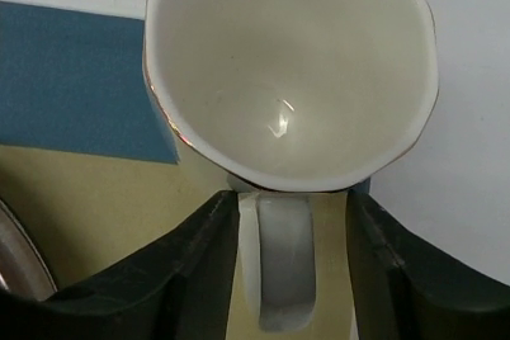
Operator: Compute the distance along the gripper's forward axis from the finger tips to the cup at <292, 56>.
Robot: 4.7 cm.
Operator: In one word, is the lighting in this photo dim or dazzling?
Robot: Dim
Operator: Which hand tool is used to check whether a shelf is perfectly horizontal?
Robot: A spirit level
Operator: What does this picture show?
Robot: A close view from above of a white cup with a thin shiny rim line, its handle between two black gripper fingers.
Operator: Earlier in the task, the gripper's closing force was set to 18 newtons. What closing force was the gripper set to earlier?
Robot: The gripper's closing force was set to 18 newtons.
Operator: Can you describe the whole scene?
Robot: A white cup fills the upper middle of the view, with its handle between two dark gripper fingers. The surface below has blue, tan and pale areas. Part of a round-edged object shows at the left edge.
